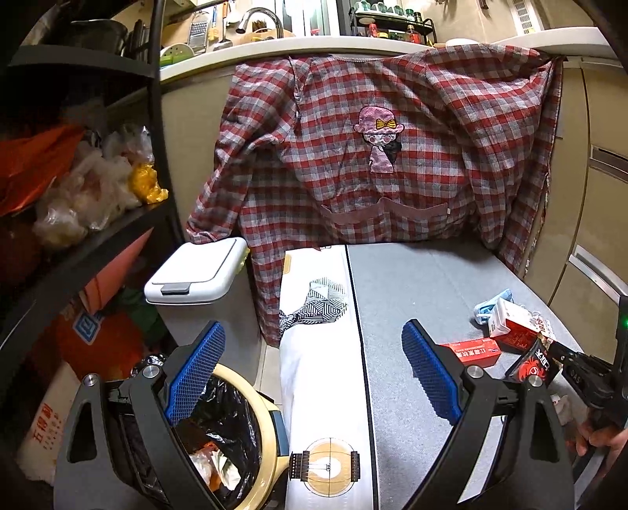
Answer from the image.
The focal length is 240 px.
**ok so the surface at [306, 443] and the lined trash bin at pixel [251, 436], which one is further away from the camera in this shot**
the lined trash bin at pixel [251, 436]

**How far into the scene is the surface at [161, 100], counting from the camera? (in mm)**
436 millimeters

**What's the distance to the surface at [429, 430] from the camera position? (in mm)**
184 millimeters

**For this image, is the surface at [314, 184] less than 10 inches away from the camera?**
no

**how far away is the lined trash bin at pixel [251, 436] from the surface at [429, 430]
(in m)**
0.208 meters

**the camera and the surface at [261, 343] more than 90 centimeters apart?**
no

